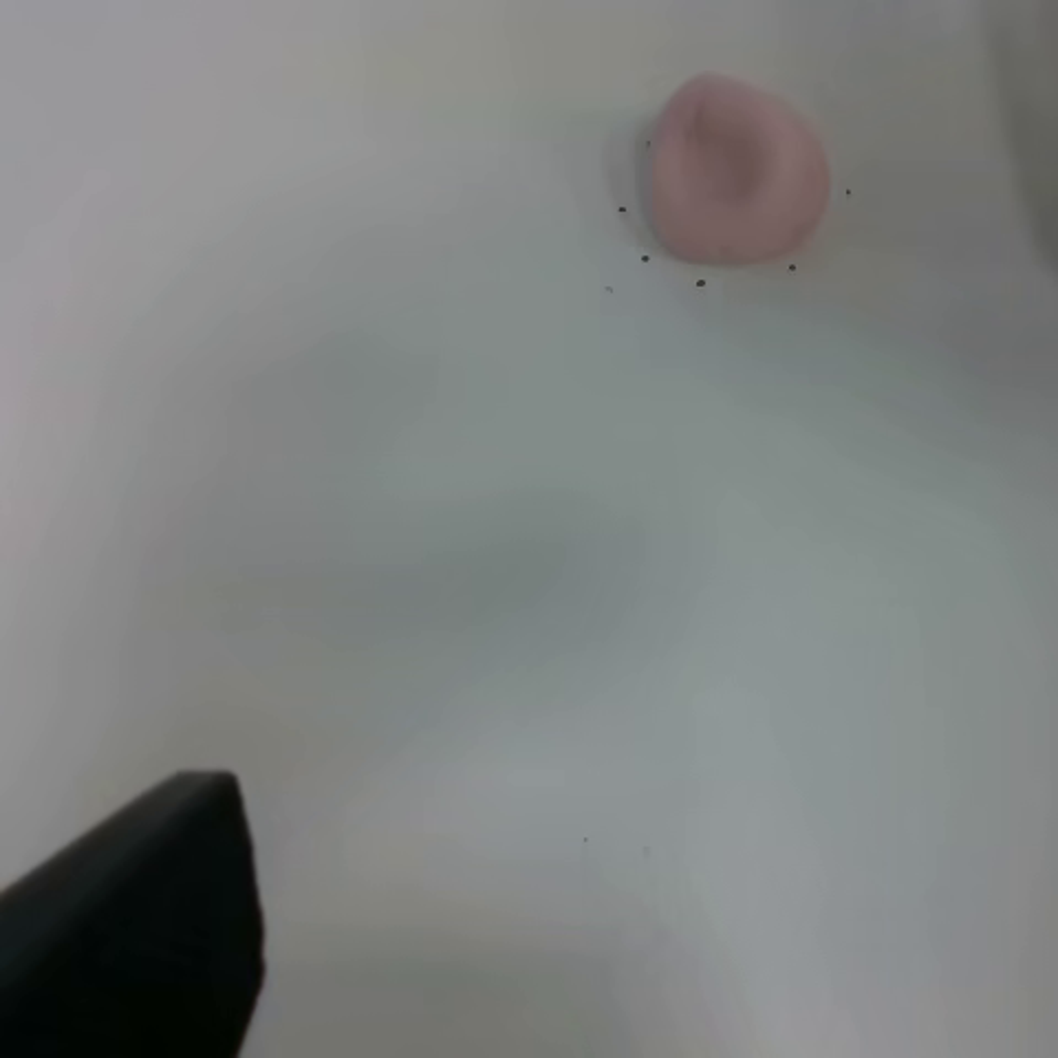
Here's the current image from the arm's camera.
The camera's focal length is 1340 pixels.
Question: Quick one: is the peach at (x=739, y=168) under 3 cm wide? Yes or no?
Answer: no

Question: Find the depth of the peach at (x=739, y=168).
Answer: 483 mm

